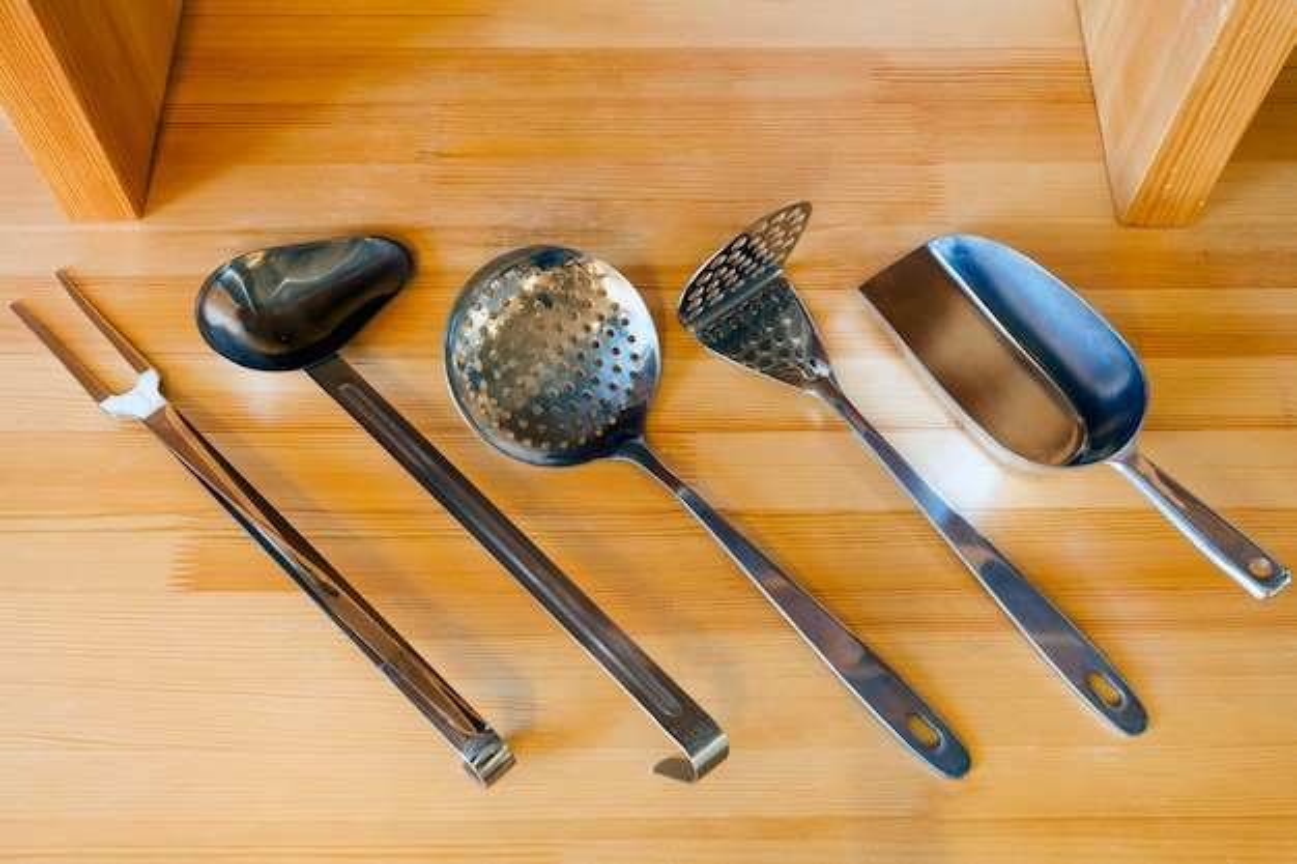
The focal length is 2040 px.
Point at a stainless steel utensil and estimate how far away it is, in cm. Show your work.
Location: (313, 336)
Opposite edges: (251, 253), (715, 763)
Size in the image = √((715 - 251)² + (763 - 253)²) = 689 px
Actual size ≈ 36.0 cm
Depth = focal length × actual size / size in the image = 2040 × 36.0 / 689 = 106.6 cm
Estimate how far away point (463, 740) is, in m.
0.944
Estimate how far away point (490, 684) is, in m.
0.988
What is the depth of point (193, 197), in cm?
112.5
